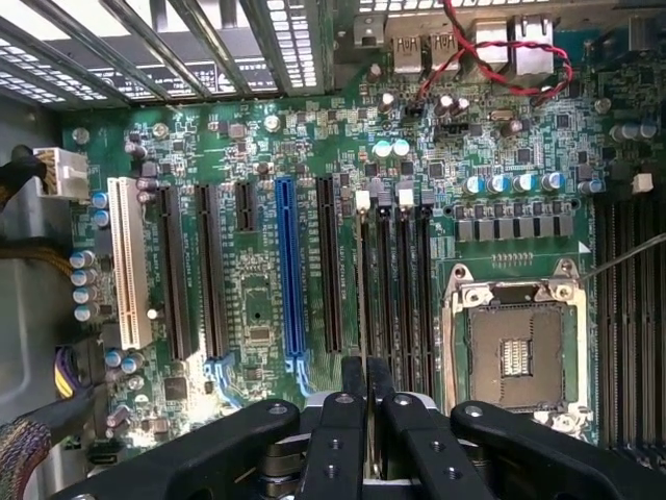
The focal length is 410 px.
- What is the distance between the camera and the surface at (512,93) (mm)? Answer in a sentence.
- The distance from the camera to the surface at (512,93) is 211 millimeters.
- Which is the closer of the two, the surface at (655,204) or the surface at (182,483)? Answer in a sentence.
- Between the surface at (655,204) and the surface at (182,483), the one more in the foreground is the surface at (182,483).
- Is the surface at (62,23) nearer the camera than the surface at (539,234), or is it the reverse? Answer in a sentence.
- Between the surface at (62,23) and the surface at (539,234), the lens is nearest to the surface at (62,23).
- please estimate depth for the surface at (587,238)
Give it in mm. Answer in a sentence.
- The camera is separated from the surface at (587,238) by 215 millimeters.
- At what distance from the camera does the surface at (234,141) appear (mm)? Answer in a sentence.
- Relative to the camera, the surface at (234,141) sits at a depth of 214 millimeters.
